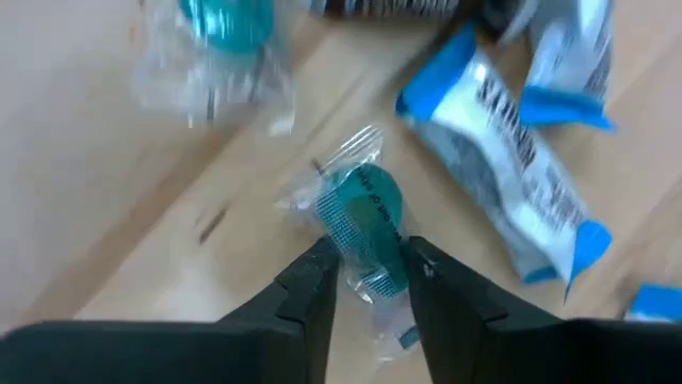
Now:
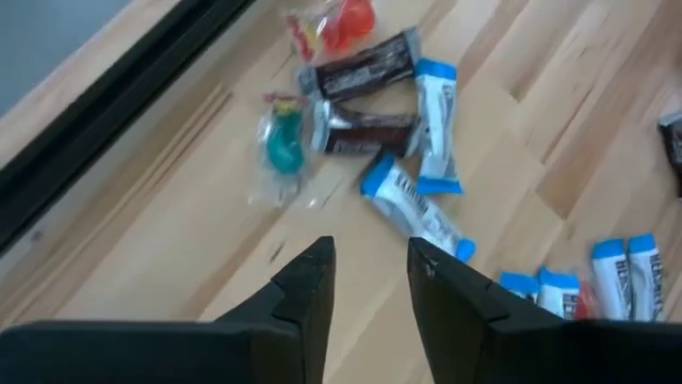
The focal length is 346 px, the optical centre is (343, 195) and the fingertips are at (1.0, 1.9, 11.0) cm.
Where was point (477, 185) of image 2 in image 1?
[636, 112]
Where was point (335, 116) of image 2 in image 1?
out of view
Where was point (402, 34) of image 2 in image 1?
out of view
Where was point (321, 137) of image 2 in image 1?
out of view
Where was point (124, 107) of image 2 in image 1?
out of view
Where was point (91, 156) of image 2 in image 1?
out of view
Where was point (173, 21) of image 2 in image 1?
out of view
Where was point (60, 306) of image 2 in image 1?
out of view
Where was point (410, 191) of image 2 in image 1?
[508, 117]
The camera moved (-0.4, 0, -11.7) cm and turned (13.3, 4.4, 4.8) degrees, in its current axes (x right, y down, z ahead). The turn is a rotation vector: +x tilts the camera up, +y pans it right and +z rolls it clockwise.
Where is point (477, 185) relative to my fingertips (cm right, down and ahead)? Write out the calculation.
Match in image 1: (636, 112)
Lens distortion: small
Corrected for the turn = (636, 112) rotated by (-13.3, -4.4, -4.8) degrees = (581, 175)
Disparity in x = 581 - 477 = 104 px
Pixels from centre = 581 - 343 = 238 px
Depth = (focal length * move right - pixels from centre * move ahead) / disparity = (346 * (-0.4) - 238 * (-11.7)) / 104 = (-138.4 - (-2784.6)) / 104 = 2646.2 / 104 = 25.4 cm
Right of the camera = (x - centre x) * depth / focal length = (477 - 343) * 25.4 / 346 = 9.8 cm
Down from the camera = (y - centre y) * depth / focal length = (185 - 195) * 25.4 / 346 = -0.7 cm
From the fingertips = (right, down, depth) - fingertips = (9.8, -0.7, 25.4) - (1.0, 1.9, 11.0) = (8.8, -2.6, 14.4) cm
Between the fingers? no
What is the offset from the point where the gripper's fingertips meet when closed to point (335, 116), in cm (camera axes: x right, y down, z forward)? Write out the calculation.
Match in image 1: out of view, so can't triangulate
Depth by eye: about 20.2 cm
Right of the camera = (x - centre x) * depth / focal length = (335 - 343) * 20.2 / 346 = -0.5 cm
Down from the camera = (y - centre y) * depth / focal length = (116 - 195) * 20.2 / 346 = -4.6 cm
From the fingertips = (right, down, depth) - fingertips = (-0.5, -4.6, 20.2) - (1.0, 1.9, 11.0) = (-1.5, -6.5, 9.2) cm
Between the fingers? no
